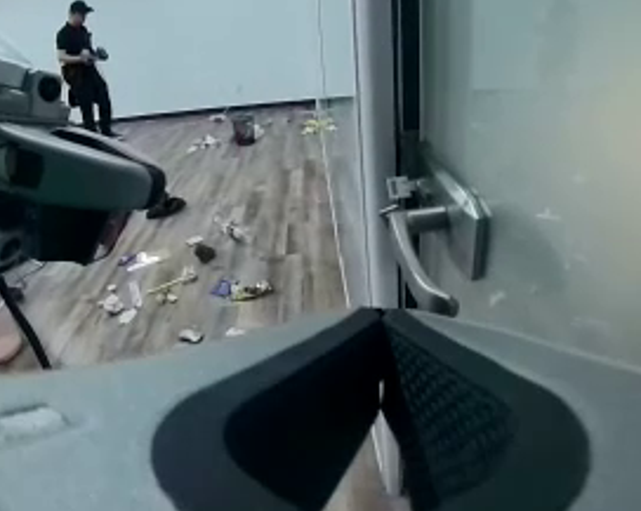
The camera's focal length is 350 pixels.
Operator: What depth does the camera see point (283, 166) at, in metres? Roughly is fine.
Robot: 3.0
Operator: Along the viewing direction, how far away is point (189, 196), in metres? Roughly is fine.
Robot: 2.7
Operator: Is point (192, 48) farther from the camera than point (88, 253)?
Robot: yes
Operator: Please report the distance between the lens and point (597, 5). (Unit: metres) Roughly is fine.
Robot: 0.1
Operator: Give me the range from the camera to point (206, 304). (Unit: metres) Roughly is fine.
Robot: 1.8
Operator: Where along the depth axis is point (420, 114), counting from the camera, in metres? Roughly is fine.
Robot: 0.4
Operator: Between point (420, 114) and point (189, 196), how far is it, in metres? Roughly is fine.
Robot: 2.6
